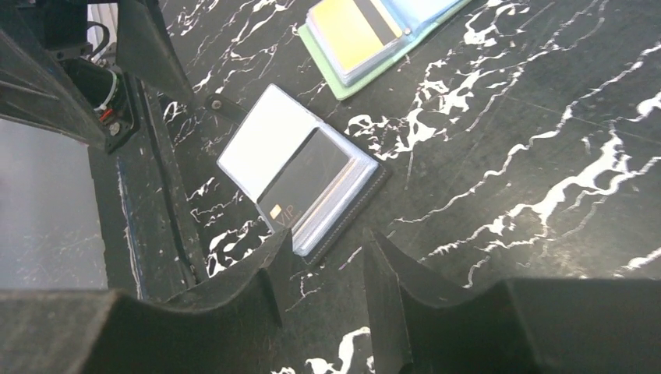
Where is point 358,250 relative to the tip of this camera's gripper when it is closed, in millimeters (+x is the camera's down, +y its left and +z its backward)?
(27, -23, -113)

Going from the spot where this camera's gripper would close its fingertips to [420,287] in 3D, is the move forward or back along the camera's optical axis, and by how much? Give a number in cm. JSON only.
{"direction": "back", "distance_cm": 7.2}

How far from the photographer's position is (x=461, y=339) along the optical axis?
0.046 m

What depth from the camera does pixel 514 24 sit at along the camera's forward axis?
0.243 meters

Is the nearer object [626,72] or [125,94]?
[626,72]

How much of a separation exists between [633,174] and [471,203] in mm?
88

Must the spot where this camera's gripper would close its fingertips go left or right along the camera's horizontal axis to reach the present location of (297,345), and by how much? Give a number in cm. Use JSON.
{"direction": "left", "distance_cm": 2.5}

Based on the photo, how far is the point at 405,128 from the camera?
0.266 m

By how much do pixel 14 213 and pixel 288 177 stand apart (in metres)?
0.613

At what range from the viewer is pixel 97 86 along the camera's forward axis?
0.467 metres

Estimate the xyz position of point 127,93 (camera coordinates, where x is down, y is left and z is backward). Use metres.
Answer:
(-0.140, 0.294, -0.483)

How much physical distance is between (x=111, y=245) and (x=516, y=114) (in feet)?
1.520

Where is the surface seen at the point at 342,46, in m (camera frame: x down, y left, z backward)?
(-0.125, -0.010, -0.293)

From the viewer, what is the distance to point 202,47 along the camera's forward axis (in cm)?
42.7

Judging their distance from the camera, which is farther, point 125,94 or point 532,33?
point 125,94

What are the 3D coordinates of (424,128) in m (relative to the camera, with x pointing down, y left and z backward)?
(-0.047, -0.071, -0.258)

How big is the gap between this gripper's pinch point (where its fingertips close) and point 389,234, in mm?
115

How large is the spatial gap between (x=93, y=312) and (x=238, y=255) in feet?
0.981

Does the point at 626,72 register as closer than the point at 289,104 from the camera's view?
Yes

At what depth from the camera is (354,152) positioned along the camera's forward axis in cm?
26.1

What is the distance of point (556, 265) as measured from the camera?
0.199 m

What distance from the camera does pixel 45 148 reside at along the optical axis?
23.23 inches

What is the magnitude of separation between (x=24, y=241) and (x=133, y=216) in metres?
0.294

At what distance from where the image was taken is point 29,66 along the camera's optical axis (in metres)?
0.188

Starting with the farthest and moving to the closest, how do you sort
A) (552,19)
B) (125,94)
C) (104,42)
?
(104,42), (125,94), (552,19)

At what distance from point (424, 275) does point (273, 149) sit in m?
0.237

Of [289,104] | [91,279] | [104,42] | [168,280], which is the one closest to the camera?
[289,104]
